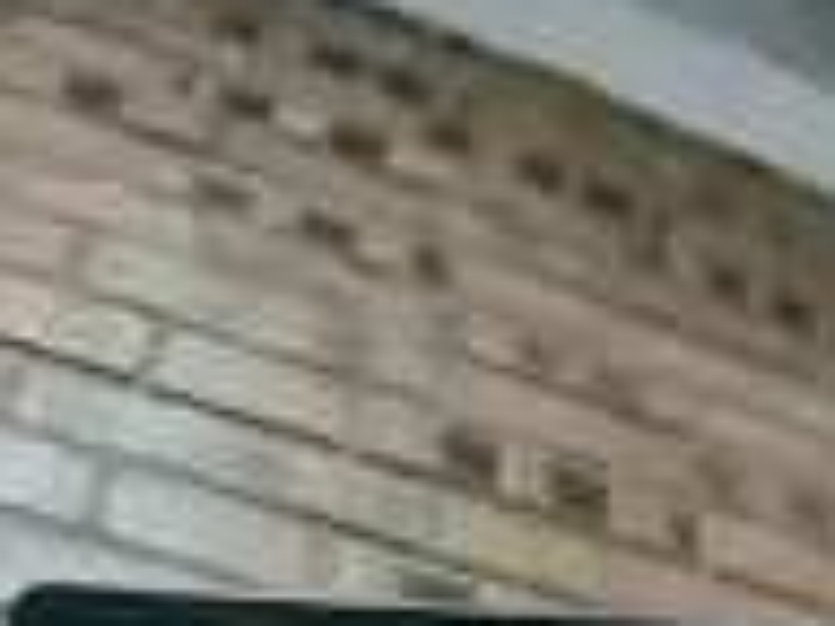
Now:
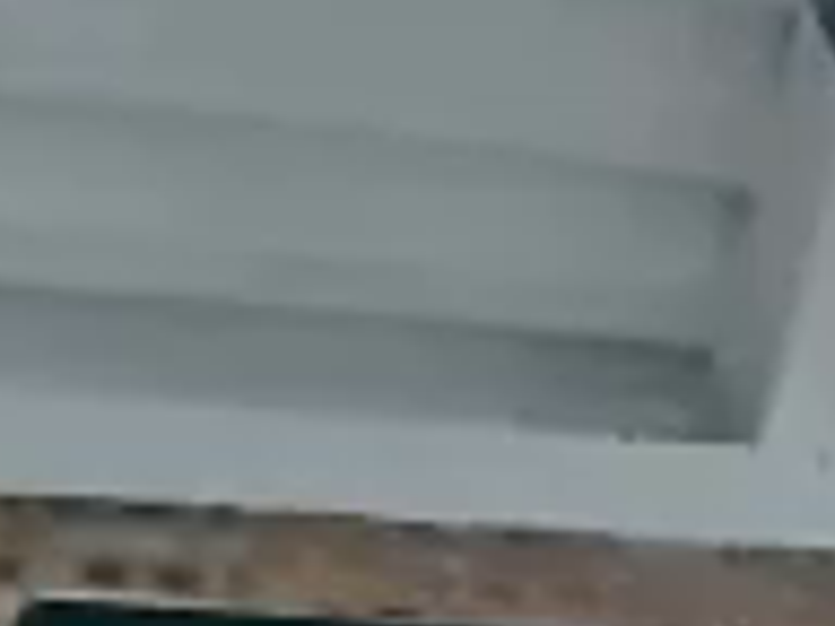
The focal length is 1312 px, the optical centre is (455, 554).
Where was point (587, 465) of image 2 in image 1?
[823, 118]
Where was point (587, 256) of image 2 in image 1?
out of view
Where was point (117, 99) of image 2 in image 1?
out of view
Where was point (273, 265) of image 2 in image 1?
out of view
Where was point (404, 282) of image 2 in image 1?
out of view
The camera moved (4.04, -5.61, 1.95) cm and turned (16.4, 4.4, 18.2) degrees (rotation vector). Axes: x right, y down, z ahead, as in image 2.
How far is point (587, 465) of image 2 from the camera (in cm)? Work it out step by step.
Same point in image 1: (823, 118)
Lens distortion: too large to triangulate
Depth by eye ≈ 146.2 cm
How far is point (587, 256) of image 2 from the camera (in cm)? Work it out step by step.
Same point in image 1: out of view, so can't triangulate
Depth by eye ≈ 165.2 cm
